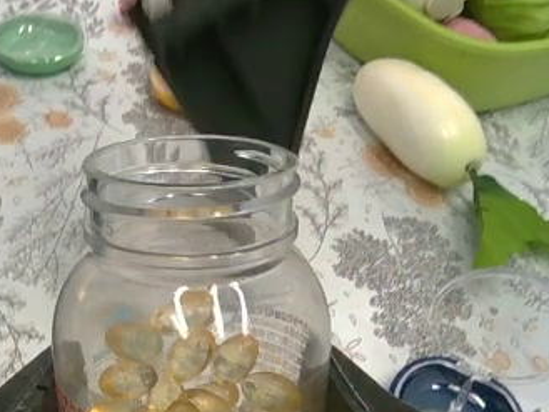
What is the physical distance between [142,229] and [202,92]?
0.15m

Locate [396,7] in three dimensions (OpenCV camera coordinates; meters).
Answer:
(0.089, -0.147, 0.518)

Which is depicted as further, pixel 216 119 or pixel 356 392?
pixel 216 119

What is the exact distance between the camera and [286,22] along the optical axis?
231 mm

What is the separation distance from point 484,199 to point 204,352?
37.9 centimetres

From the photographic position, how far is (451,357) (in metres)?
0.39

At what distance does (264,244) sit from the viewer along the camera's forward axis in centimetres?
9.7

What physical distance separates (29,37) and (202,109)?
1.198 ft

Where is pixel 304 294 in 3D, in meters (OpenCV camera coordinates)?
(0.005, 0.015, 0.110)

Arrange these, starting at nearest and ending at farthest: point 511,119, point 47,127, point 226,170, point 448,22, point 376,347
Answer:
point 226,170 < point 376,347 < point 47,127 < point 448,22 < point 511,119

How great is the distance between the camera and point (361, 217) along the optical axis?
1.517 ft

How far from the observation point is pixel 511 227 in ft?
1.40

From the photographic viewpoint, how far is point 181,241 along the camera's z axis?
0.302 feet

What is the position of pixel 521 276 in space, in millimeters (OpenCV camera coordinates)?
(162, 47, 449)

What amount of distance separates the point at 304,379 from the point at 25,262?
31.8 centimetres

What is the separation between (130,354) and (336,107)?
1.538 ft

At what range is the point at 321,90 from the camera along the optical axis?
0.56 metres

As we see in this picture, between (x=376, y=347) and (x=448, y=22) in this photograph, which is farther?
(x=448, y=22)

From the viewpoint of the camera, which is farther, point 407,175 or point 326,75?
point 326,75

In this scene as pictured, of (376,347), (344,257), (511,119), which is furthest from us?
(511,119)

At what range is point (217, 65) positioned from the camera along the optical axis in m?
0.23

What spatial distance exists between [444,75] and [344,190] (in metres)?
0.12

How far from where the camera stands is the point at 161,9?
0.705 feet
